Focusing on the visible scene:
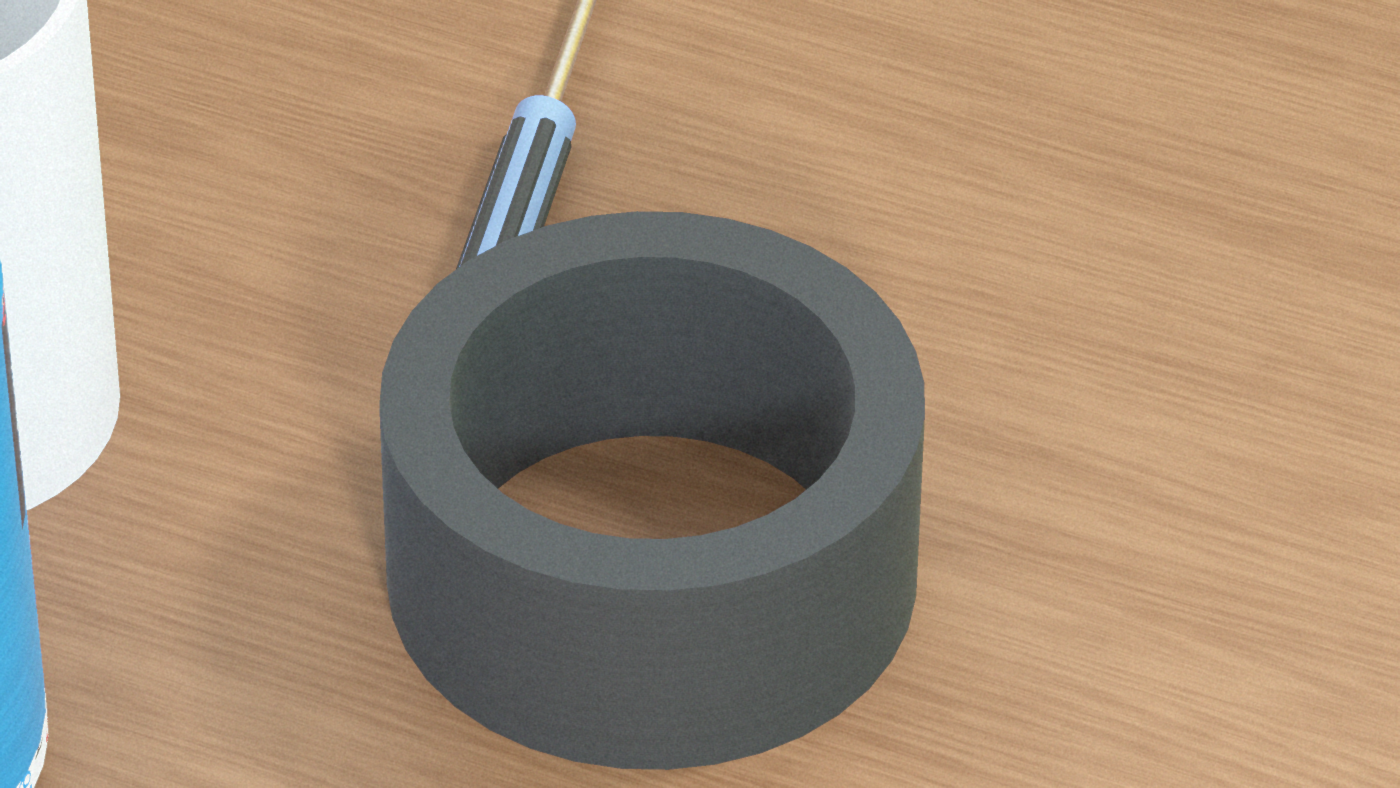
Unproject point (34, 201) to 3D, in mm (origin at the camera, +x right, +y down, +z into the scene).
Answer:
(-124, -36, 1099)

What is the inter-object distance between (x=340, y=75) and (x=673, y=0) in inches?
2.92

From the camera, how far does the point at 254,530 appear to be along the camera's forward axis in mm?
1144

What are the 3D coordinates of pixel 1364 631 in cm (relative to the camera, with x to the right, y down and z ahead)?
(12.7, 4.5, 112.7)

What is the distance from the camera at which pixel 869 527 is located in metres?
1.083

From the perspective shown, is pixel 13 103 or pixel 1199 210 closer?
pixel 13 103

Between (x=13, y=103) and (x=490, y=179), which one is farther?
(x=490, y=179)

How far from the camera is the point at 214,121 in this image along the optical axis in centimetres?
123.0

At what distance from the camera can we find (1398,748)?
1.105 m

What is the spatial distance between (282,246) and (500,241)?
49 millimetres

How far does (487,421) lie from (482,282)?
0.095 ft

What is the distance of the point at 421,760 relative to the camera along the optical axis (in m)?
1.101

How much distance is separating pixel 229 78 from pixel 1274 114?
0.719ft

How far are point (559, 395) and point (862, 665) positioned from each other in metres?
0.087

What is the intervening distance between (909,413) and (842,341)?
0.023 m

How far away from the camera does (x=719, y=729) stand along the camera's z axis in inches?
43.09

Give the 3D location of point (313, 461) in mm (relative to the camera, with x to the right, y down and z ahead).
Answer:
(-76, 13, 1158)

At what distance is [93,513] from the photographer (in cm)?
114.7

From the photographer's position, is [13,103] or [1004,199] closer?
[13,103]

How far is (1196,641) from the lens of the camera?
1125 millimetres

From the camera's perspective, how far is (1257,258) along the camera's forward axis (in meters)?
1.203
